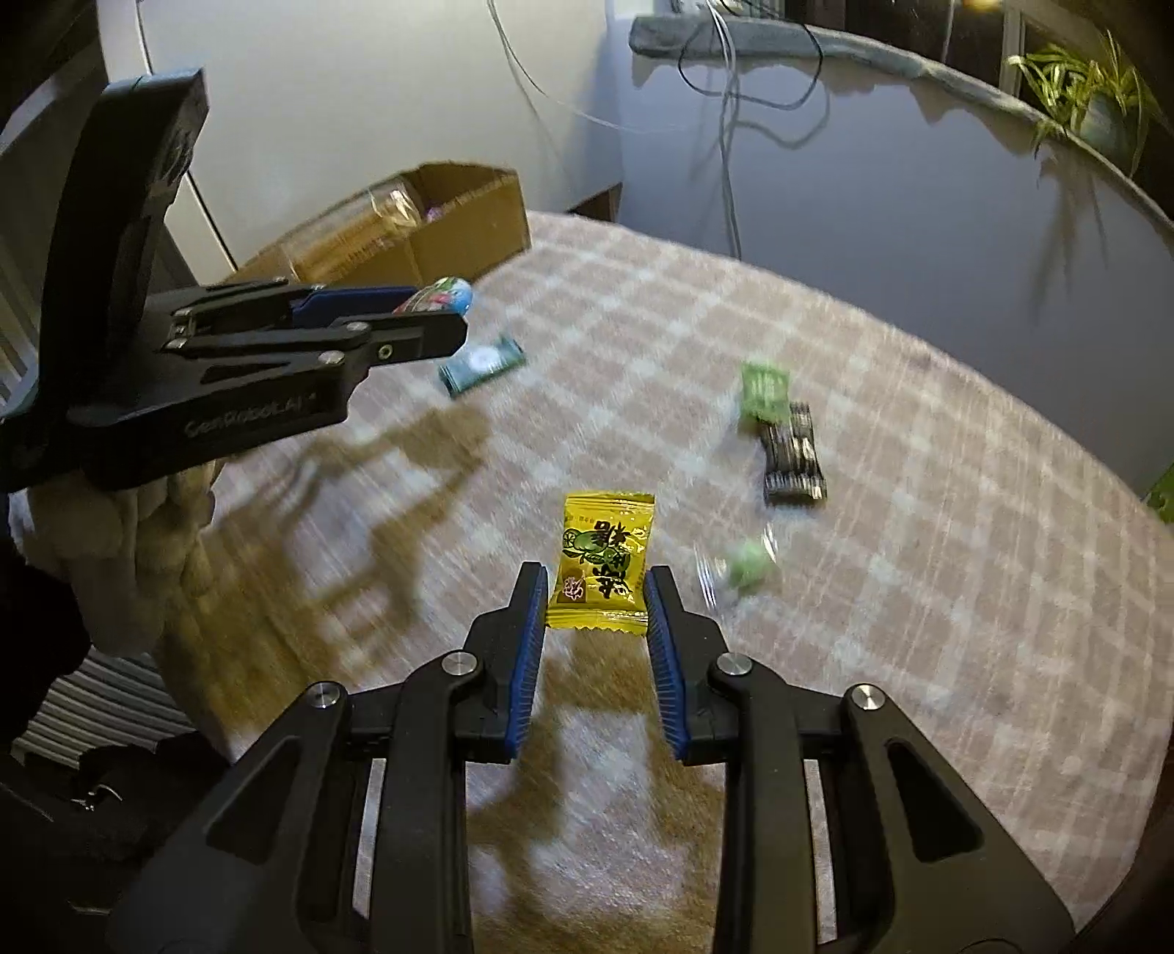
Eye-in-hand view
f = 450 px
What's the distance from my viewpoint to the yellow foil candy packet? -> 12.0 centimeters
the yellow foil candy packet how wide -> 2.3 centimeters
